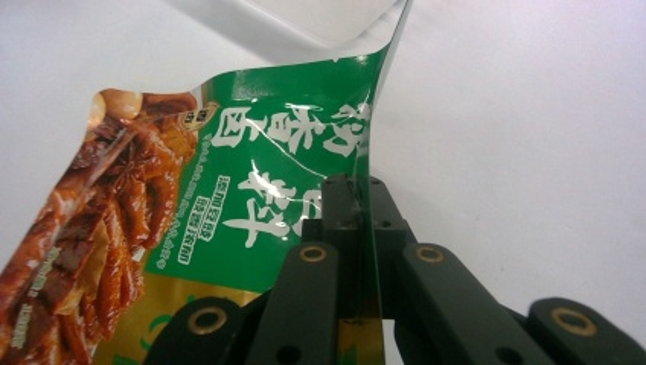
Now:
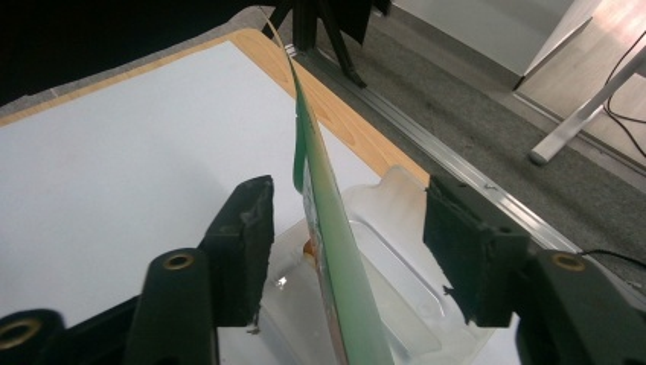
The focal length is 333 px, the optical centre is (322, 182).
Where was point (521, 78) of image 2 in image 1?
out of view
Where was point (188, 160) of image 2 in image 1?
out of view
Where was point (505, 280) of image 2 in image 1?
on the gripper
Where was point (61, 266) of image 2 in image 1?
out of view
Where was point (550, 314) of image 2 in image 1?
on the gripper
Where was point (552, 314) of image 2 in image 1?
on the gripper
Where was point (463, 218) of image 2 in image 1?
on the gripper
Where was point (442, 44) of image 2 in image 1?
out of view
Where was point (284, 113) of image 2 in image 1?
out of view
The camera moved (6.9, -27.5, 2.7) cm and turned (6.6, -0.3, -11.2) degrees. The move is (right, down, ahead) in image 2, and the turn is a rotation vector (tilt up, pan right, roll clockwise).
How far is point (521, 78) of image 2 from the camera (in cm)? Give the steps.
Same point in image 1: out of view, so can't triangulate
Estimated depth ≈ 145.7 cm
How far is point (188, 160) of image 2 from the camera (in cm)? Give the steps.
Same point in image 1: out of view, so can't triangulate
Estimated depth ≈ 35.9 cm
